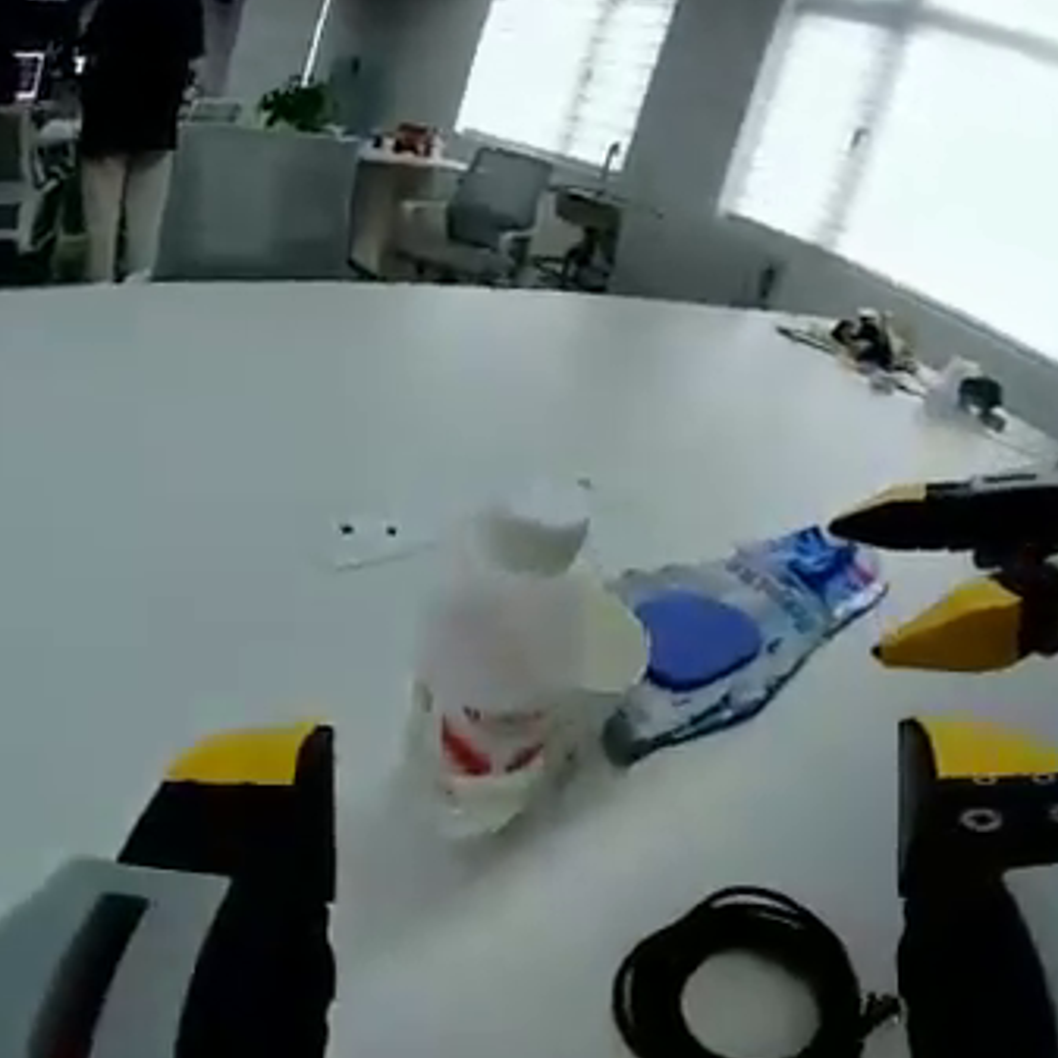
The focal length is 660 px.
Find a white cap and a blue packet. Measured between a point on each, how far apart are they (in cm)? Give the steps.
White cap: at (538, 532), depth: about 20.0 cm
Blue packet: at (739, 620), depth: about 46.0 cm
Difference across the image: about 15.2 cm
Depth difference = 46.0 - 20.0 = 26.0 cm
Straight-line distance = sqrt(difference across the image^2 + depth difference^2) = sqrt(15.2^2 + 26.0^2) = 30.1 cm
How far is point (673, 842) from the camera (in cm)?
28.8
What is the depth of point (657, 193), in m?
3.102
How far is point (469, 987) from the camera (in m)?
0.192
